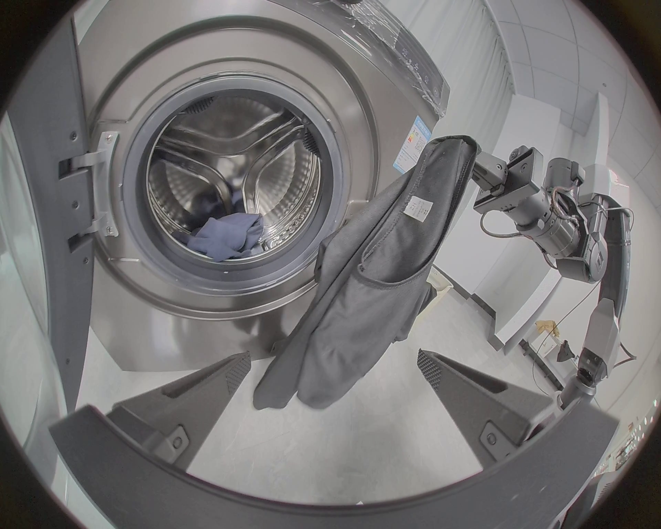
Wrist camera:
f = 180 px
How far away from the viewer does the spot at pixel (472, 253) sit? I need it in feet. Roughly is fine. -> approx. 6 ft
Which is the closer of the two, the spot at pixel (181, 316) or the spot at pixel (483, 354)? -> the spot at pixel (181, 316)
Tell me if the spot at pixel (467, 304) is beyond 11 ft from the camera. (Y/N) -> N
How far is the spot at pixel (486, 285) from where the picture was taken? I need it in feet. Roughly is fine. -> approx. 6 ft
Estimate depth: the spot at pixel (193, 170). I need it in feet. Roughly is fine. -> approx. 1 ft
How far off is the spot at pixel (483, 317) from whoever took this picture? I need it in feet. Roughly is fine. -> approx. 6 ft
